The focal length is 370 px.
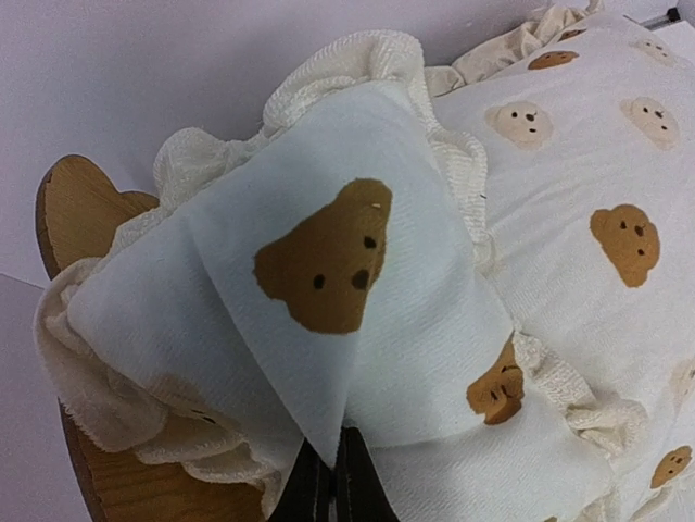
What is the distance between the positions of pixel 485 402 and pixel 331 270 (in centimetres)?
6.5

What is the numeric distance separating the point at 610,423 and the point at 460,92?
0.201 meters

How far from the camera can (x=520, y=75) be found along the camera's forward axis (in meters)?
0.190

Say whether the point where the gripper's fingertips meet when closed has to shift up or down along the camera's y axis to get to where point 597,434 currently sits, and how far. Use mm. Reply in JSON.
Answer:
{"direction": "down", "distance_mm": 26}

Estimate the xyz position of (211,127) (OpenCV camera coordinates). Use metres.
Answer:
(-0.118, -0.119, 0.321)

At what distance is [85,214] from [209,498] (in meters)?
0.153

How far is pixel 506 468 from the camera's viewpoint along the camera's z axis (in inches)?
3.71

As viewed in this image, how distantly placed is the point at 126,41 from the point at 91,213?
141 millimetres

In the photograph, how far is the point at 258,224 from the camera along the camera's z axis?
94 mm

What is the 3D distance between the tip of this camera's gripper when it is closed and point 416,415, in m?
0.024

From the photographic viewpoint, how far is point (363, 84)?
0.115 metres

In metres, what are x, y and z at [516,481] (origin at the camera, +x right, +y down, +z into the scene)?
(0.057, 0.072, 0.093)

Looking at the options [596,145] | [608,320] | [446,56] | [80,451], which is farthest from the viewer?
[446,56]

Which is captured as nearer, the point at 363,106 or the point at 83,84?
the point at 363,106

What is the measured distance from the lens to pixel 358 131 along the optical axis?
0.104 m

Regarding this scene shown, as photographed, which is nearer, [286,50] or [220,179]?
[220,179]

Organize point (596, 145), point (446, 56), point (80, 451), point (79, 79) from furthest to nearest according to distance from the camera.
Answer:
point (446, 56) > point (79, 79) > point (596, 145) > point (80, 451)

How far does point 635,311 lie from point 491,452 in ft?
0.320

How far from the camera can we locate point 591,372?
0.420 feet

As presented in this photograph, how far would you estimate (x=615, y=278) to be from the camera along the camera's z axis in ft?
0.433

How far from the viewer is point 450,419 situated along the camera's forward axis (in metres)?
0.096

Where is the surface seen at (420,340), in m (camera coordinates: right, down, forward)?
(0.022, 0.023, 0.095)

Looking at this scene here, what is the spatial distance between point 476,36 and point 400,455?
407mm

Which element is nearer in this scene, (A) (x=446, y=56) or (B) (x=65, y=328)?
(B) (x=65, y=328)

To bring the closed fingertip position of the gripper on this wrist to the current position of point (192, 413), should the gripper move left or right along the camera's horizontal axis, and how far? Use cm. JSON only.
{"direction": "left", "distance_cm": 4.2}

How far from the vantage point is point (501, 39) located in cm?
29.5

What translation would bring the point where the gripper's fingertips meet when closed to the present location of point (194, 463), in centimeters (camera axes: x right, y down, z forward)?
(-5.1, 2.2, 1.8)
